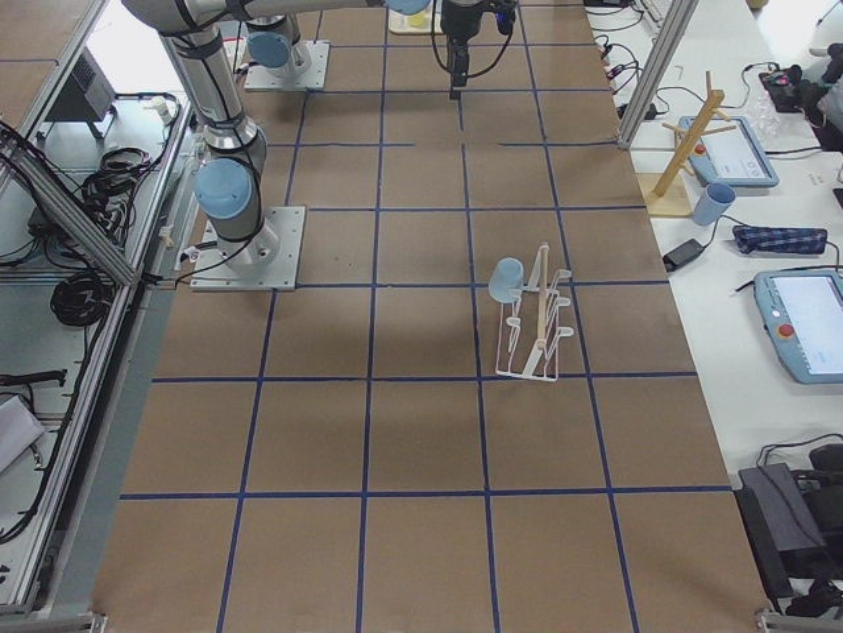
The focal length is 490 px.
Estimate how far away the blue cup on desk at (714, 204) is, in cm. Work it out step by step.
Opposite edges: (705, 224), (724, 183)
Real size ≈ 11.8 cm
Size in the image = √((724 − 705)² + (224 − 183)²) = 45 px
Distance = focal length × real size ÷ size in the image = 490 × 11.8 ÷ 45 = 128.5 cm
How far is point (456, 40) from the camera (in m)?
0.873
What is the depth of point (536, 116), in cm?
148.1
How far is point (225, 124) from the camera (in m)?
1.022
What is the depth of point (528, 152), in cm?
140.3
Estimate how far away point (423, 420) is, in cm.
101.9
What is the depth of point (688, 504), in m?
0.929
